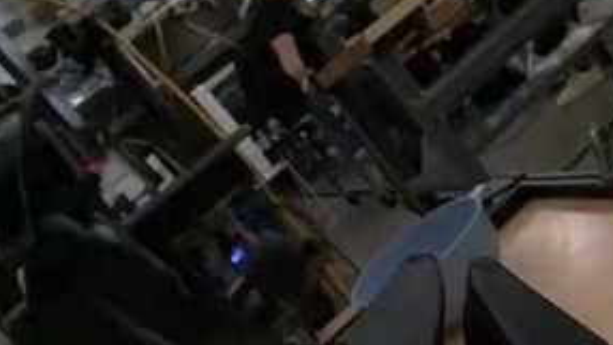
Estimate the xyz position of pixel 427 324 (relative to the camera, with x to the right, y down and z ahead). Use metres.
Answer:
(0.014, 0.017, 0.079)

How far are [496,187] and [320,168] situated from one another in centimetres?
396.8

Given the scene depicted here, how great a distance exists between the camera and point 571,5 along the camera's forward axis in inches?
103.95

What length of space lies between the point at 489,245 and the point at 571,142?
268.4cm

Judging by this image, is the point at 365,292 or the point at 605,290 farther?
the point at 365,292

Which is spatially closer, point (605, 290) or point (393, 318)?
point (393, 318)

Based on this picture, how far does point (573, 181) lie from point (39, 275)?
0.48 meters

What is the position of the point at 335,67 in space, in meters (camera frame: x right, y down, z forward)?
(0.109, -0.379, 2.522)

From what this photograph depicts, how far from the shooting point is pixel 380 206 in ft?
14.04

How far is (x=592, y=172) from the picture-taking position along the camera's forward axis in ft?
2.07

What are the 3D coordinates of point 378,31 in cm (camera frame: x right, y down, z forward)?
(24.3, -47.1, 231.3)

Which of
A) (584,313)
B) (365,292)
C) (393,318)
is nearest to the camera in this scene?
(393,318)

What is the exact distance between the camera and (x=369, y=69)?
2.45 m

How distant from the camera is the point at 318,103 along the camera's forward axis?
3.01 metres

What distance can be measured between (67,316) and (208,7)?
189.63 inches

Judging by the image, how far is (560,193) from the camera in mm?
685

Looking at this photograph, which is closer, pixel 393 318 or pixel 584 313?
pixel 393 318

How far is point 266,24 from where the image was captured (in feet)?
10.05

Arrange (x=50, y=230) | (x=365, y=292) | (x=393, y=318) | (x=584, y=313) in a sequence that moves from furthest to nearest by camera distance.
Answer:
1. (x=365, y=292)
2. (x=584, y=313)
3. (x=50, y=230)
4. (x=393, y=318)

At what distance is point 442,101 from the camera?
229.0 centimetres

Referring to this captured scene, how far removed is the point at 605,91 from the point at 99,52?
2.65 m

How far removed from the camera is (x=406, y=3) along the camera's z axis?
2.31 metres

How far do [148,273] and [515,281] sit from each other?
366mm
